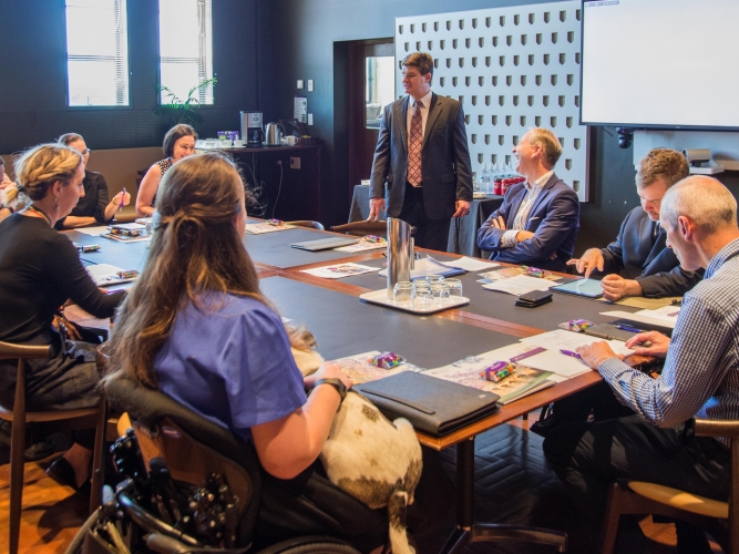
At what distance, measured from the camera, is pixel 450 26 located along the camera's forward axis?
7223mm

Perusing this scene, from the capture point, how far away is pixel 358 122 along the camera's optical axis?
8.77m

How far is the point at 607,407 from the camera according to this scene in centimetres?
300

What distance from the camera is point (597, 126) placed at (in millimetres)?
6353

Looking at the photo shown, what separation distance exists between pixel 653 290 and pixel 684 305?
3.46ft

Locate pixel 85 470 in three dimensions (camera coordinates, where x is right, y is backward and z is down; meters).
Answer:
(-1.04, -3.21, 0.71)

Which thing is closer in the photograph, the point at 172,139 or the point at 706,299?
the point at 706,299

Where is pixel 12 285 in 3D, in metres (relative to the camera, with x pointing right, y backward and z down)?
(-1.11, -2.73, 0.03)

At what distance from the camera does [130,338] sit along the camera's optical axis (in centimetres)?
177

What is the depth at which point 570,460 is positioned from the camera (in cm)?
242

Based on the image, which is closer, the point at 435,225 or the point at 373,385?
the point at 373,385

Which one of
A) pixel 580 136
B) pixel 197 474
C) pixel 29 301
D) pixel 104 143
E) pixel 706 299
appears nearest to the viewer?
pixel 197 474

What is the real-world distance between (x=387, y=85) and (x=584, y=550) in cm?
617

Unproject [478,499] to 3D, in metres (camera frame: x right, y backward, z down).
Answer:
(0.39, -3.18, 0.81)

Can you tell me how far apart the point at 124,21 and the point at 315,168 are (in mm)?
2292

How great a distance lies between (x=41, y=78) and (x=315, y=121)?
2.63m

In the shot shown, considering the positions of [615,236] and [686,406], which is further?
[615,236]

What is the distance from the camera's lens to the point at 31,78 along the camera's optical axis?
7783mm

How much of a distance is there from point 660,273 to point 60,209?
2162mm

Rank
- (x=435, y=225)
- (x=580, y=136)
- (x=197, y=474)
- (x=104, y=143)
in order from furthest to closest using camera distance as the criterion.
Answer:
(x=104, y=143)
(x=580, y=136)
(x=435, y=225)
(x=197, y=474)

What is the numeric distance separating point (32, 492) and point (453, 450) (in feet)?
5.39

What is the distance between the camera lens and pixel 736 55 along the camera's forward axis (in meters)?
5.44

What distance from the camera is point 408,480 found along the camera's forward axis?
189cm
